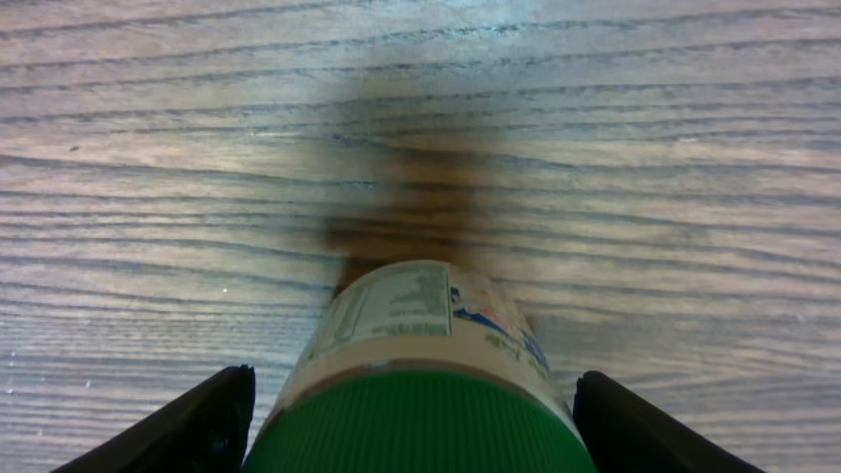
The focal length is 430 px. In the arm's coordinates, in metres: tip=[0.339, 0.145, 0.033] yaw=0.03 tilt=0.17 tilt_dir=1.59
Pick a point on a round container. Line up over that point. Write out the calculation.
Round container: at (418, 393)
Spot straight below the gripper: (417, 313)
Offset right in the image ~ 0.001 m
Offset up in the image ~ 0.015 m, after correcting for the viewing angle (in raw pixels, the point is below the landing spot)
Image right, in the arm's axes = (cos(yaw), sin(yaw)) = (cos(0.03), sin(0.03)) = (1.000, 0.030)
Image up, in the arm's axes = (-sin(yaw), cos(yaw)) = (-0.030, 1.000)
Move = offset right * image right + offset up * image up = 0.001 * (1.000, 0.030) + 0.015 * (-0.030, 1.000) = (0.001, 0.015) m
Target = tip + move = (0.339, 0.145) + (0.001, 0.015) = (0.340, 0.160) m
Length of the move = sqrt(0.001**2 + 0.015**2) = 0.015 m
Lined up before the move (within 0.02 m)? 0.015 < 0.02, so yes
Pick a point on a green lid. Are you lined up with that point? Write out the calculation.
Green lid: at (396, 421)
Spot straight below the gripper: (417, 313)
Offset right in the image ~ -0.003 m
Offset up in the image ~ 0.014 m, after correcting for the viewing angle (in raw pixels, the point is below the landing spot)
Image right, in the arm's axes = (cos(yaw), sin(yaw)) = (cos(0.03), sin(0.03)) = (1.000, 0.030)
Image up, in the arm's axes = (-sin(yaw), cos(yaw)) = (-0.030, 1.000)
Move = offset right * image right + offset up * image up = -0.003 * (1.000, 0.030) + 0.014 * (-0.030, 1.000) = (-0.003, 0.014) m
Target = tip + move = (0.339, 0.145) + (-0.003, 0.014) = (0.336, 0.159) m
Length of the move = sqrt((-0.003)**2 + 0.014**2) = 0.014 m
Lined up (within 0.02 m)? 0.014 < 0.02, so yes
